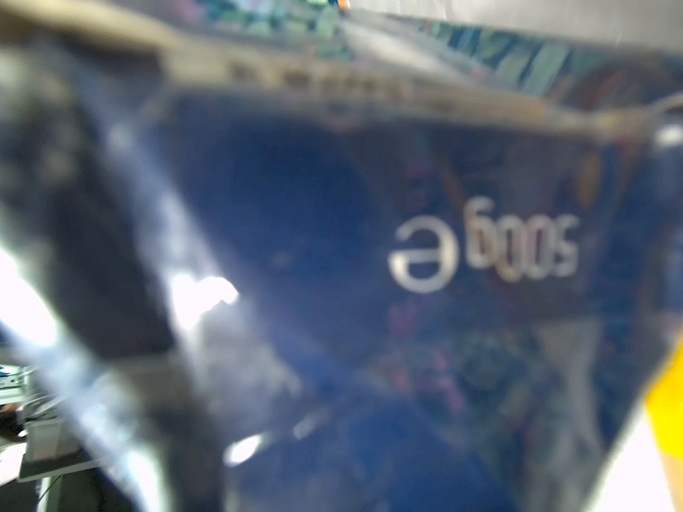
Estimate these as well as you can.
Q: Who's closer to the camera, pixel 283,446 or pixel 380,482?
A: pixel 283,446
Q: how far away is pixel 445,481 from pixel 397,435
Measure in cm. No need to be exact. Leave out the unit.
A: 5
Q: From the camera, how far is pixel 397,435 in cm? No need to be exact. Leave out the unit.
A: 8
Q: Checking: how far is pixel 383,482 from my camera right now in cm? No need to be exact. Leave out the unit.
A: 10
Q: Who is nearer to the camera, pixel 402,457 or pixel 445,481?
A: pixel 402,457
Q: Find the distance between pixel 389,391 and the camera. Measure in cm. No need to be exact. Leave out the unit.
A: 11
